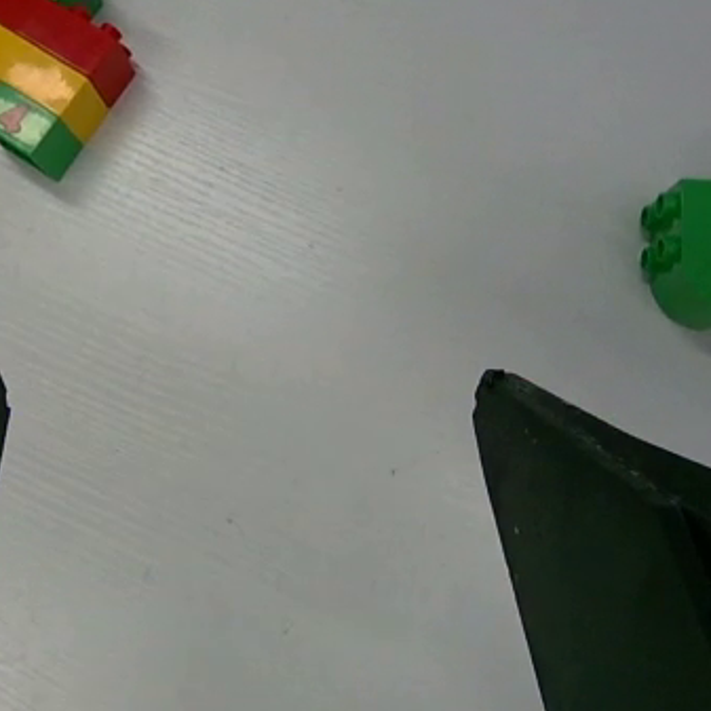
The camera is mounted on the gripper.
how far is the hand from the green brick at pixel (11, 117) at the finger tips Something like 21 centimeters.
